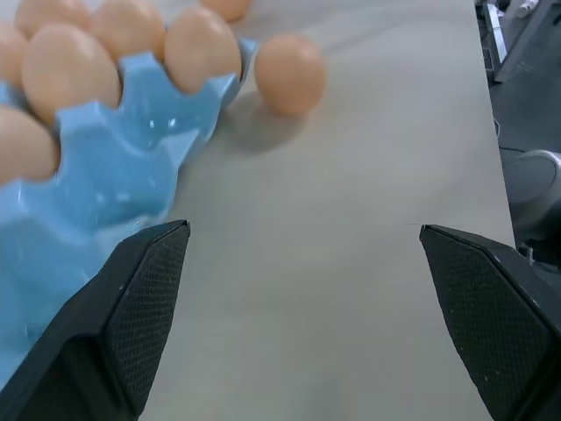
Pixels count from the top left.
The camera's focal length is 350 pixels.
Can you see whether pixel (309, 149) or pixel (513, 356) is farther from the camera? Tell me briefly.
It's pixel (309, 149).

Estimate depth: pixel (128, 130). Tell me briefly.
17.7 centimetres from the camera.

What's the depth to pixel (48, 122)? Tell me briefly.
Its depth is about 17.1 centimetres.

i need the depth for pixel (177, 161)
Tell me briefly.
It's roughly 17.4 centimetres from the lens.

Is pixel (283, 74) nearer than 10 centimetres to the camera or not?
No.

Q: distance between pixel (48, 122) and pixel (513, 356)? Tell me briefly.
They're about 20.5 centimetres apart.

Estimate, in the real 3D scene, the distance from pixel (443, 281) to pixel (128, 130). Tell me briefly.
roughly 16.0 centimetres

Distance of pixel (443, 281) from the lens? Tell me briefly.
Close to 9.1 centimetres.

